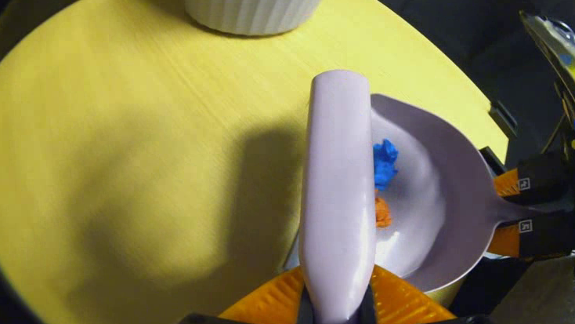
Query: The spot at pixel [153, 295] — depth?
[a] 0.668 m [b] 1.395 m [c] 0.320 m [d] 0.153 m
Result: d
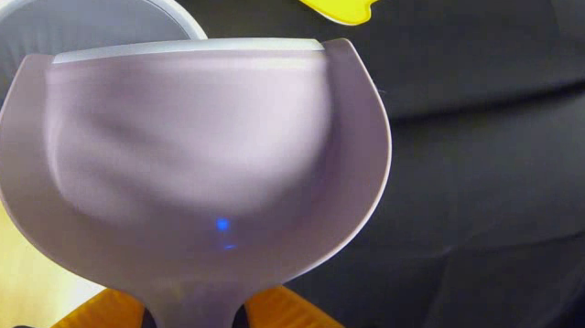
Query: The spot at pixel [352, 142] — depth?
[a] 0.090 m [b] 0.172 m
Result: b
